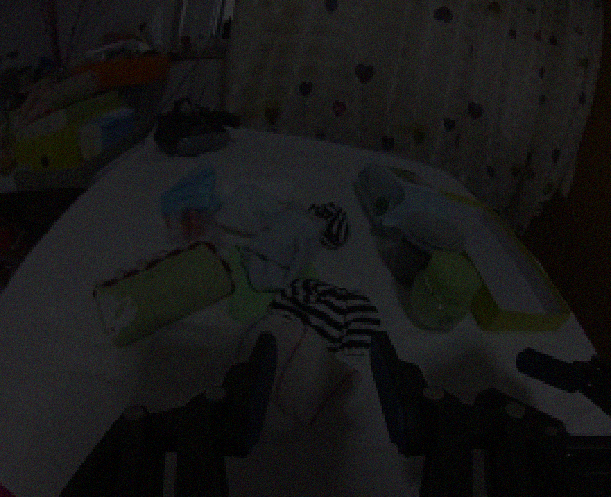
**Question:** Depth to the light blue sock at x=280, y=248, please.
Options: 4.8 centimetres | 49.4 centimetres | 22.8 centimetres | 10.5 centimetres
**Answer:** 22.8 centimetres

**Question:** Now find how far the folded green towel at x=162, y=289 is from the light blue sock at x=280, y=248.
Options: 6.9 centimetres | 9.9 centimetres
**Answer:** 9.9 centimetres

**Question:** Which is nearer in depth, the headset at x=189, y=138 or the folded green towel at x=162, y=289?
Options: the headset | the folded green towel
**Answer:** the folded green towel

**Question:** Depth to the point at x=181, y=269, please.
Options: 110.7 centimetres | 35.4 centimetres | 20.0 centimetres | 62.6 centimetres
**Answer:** 20.0 centimetres

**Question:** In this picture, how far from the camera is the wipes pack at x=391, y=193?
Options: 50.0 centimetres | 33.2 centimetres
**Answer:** 33.2 centimetres

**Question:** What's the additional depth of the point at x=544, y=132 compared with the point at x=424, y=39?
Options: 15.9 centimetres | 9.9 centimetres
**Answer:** 9.9 centimetres

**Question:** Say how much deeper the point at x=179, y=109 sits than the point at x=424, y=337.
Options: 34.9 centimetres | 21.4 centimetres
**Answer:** 21.4 centimetres

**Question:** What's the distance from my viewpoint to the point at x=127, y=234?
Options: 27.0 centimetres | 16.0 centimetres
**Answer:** 27.0 centimetres

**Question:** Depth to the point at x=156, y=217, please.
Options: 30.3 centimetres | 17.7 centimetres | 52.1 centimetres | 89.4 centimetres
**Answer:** 30.3 centimetres

